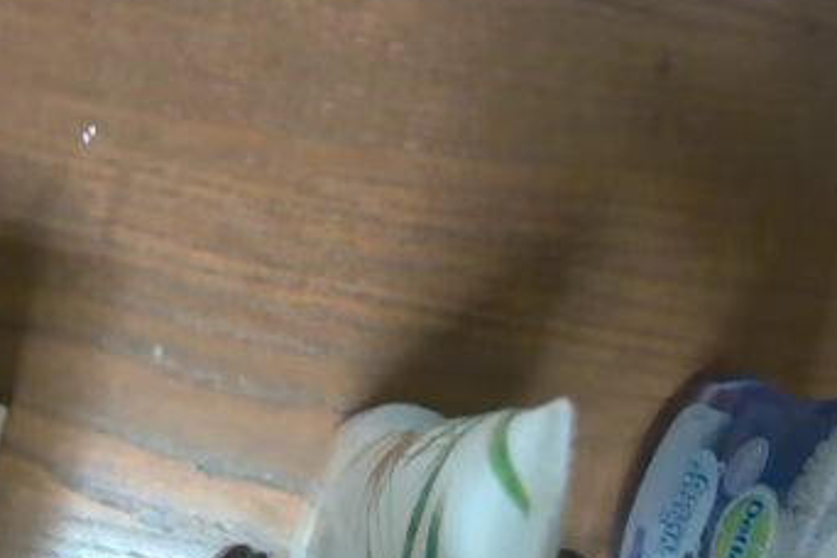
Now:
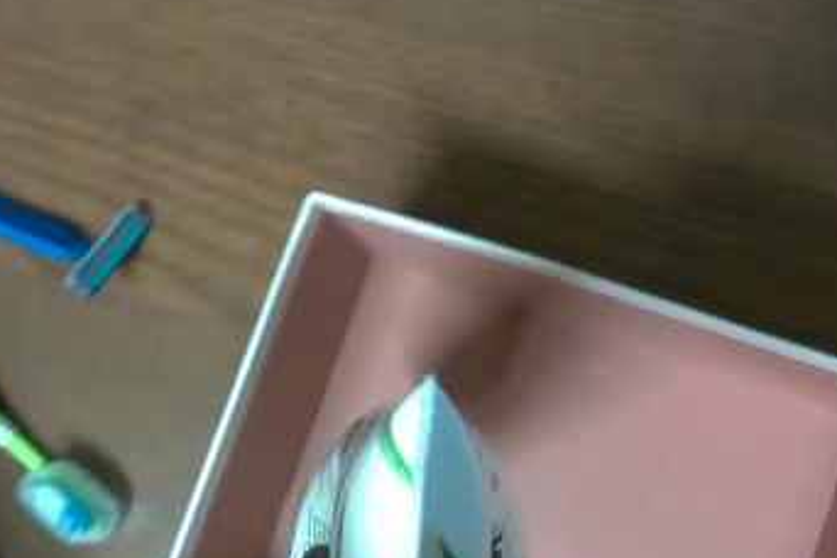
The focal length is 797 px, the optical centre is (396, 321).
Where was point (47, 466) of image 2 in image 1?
out of view
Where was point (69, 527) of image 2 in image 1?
out of view
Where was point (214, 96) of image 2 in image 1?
out of view
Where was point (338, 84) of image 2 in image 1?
out of view
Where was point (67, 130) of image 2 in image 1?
out of view
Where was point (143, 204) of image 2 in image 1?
out of view
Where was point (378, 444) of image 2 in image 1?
moved
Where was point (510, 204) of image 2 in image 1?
out of view
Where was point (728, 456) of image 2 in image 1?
out of view
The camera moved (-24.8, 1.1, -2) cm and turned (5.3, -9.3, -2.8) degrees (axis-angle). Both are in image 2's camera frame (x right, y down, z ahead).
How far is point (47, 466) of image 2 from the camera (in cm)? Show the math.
Same point in image 1: out of view, so can't triangulate
Estimated depth ≈ 32.1 cm
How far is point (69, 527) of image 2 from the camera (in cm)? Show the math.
Same point in image 1: out of view, so can't triangulate
Estimated depth ≈ 30.6 cm
